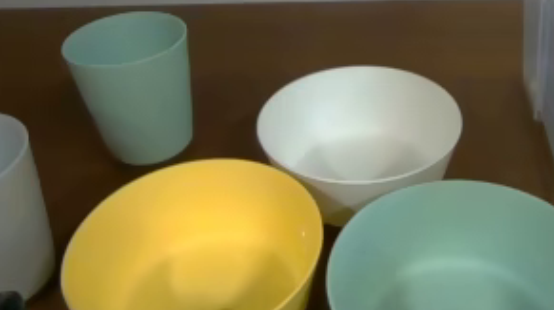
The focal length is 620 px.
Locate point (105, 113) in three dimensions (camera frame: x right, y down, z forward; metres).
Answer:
(-0.105, -0.027, 0.395)

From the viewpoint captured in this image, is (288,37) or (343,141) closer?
(343,141)

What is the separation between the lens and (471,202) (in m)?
0.30

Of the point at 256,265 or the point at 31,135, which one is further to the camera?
the point at 31,135

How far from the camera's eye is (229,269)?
0.32m

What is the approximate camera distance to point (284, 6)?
0.62 metres

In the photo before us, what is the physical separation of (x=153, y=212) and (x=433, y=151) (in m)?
0.17

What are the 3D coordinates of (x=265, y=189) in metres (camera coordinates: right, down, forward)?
(-0.005, 0.016, 0.302)

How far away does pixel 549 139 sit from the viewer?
0.40 metres

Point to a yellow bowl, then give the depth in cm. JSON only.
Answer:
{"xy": [193, 263], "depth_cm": 32.3}

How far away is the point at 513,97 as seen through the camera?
0.44 meters

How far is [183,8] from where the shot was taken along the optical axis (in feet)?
2.10

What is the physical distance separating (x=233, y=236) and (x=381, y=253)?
76 mm

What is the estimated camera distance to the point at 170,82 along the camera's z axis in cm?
38.6

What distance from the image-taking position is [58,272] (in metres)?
0.35

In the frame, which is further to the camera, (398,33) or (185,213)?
(398,33)

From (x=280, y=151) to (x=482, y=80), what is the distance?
189 millimetres

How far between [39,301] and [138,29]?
0.18 m

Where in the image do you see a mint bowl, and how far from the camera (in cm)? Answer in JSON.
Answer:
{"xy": [473, 303], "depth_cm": 30.0}
